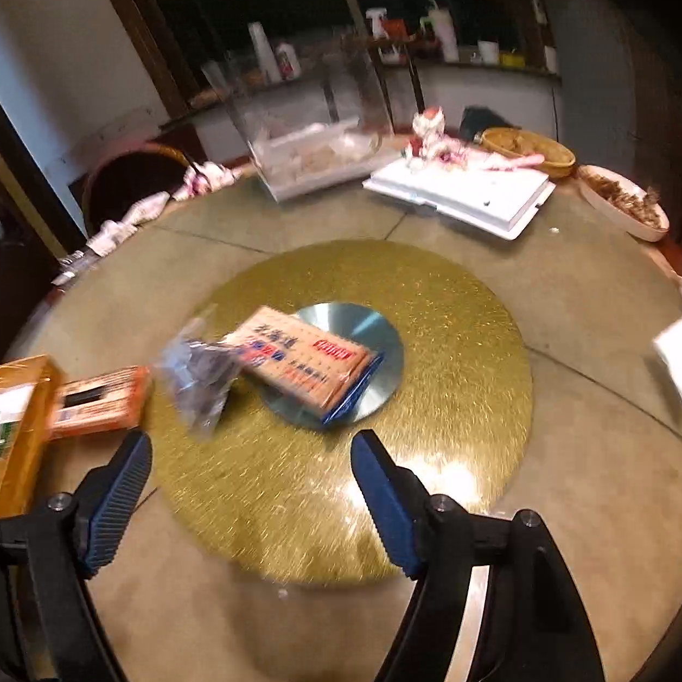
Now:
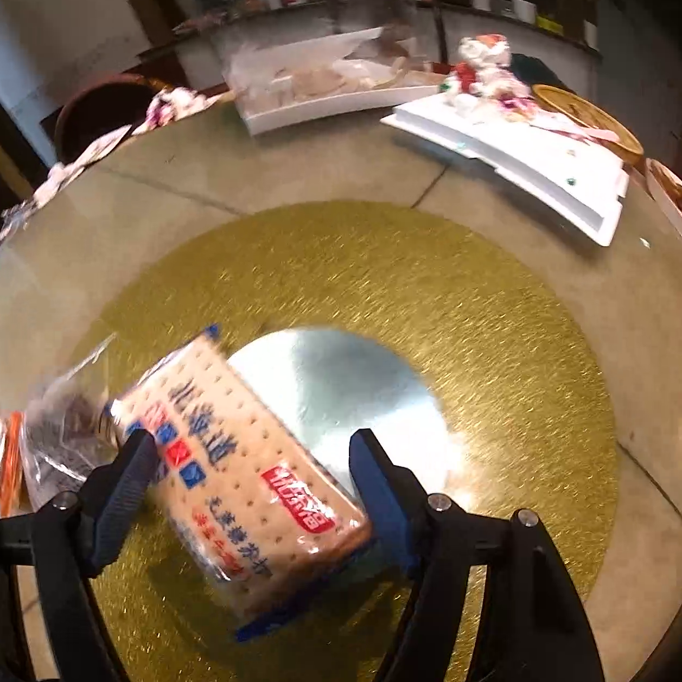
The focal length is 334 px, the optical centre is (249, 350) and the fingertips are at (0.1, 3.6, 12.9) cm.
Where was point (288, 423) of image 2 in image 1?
[322, 330]
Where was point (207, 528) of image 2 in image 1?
[293, 373]
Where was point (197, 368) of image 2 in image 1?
[268, 317]
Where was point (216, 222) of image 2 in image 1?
[257, 260]
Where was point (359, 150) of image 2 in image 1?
[349, 207]
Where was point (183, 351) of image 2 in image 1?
[254, 316]
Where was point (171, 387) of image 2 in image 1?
[254, 328]
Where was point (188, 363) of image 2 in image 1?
[259, 317]
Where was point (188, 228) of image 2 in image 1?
[237, 265]
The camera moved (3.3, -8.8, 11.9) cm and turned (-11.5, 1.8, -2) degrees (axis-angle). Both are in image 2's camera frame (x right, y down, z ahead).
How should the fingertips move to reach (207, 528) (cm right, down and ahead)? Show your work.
In image 1: (293, 373)
Lens distortion: too large to triangulate
Depth by eye ≈ 10.3 cm
Right of the camera ≈ -1.4 cm
Down from the camera ≈ 6.1 cm
From the fingertips = (right, down, depth) − fingertips = (-1.4, 6.1, 10.3) − (0.1, 3.6, 12.9) = (-1.5, 2.5, -2.6) cm
Between the fingers? maybe
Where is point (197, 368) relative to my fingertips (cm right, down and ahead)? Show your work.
In image 1: (268, 317)
Lens distortion: small
Without the rotation = (268, 317) rotated by (11.5, -1.8, 2) degrees = (260, 248)
Disparity in y = 248 − 368 = -120 px
Pixels from centre = 248 − 350 = -102 px
Depth = (focal length × move down − pixels from centre × move ahead) ÷ disparity = (334 × (-8.8) − (-102) × 11.9) ÷ (-120) = (-2939.2 − (-1213.8)) ÷ (-120) = -1725.4 ÷ (-120) = 14.4 cm
Right of the camera = (x − centre x) × depth ÷ focal length = (197 − 249) × 14.4 ÷ 334 = -2.2 cm
Down from the camera = (y − centre y) × depth ÷ focal length = (368 − 350) × 14.4 ÷ 334 = 0.8 cm
From the fingertips = (right, down, depth) − fingertips = (-2.2, 0.8, 14.4) − (0.1, 3.6, 12.9) = (-2.3, -2.8, 1.5) cm
Between the fingers? no
